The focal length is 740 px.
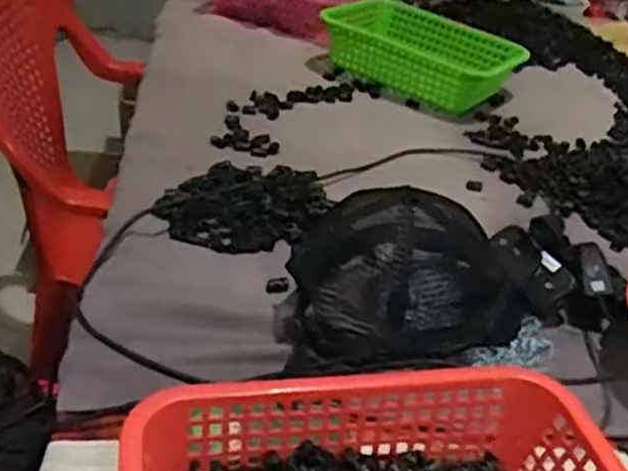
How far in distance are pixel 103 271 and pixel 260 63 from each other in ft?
1.693

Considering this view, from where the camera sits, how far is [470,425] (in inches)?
20.76

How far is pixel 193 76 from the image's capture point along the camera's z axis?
1.019m

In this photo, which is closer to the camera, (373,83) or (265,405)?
(265,405)

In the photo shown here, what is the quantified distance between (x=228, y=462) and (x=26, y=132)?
2.128 ft

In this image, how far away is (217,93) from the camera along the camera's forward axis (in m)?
0.997

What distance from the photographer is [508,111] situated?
3.728 ft

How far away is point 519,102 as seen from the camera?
3.886ft

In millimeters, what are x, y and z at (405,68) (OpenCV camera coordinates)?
(136, -249, 1103)

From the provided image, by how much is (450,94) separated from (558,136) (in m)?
0.168

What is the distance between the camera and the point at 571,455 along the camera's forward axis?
0.488m

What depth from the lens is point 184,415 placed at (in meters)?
0.465

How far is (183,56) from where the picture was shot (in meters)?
1.056

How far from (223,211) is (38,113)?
402 mm

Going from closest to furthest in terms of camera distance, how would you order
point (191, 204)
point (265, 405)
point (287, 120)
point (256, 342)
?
point (265, 405) < point (256, 342) < point (191, 204) < point (287, 120)

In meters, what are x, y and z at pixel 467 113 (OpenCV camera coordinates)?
(0.226, -0.180, 1.100)

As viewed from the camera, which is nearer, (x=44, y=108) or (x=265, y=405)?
(x=265, y=405)

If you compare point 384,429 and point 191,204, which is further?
point 191,204

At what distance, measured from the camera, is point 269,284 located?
0.686 meters

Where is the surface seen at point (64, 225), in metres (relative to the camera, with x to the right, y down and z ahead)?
(-0.303, -0.012, 0.887)

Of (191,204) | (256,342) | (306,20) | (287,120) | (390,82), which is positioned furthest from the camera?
(306,20)

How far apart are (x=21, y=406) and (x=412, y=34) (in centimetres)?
84.9

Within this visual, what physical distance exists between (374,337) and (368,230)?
9.7cm
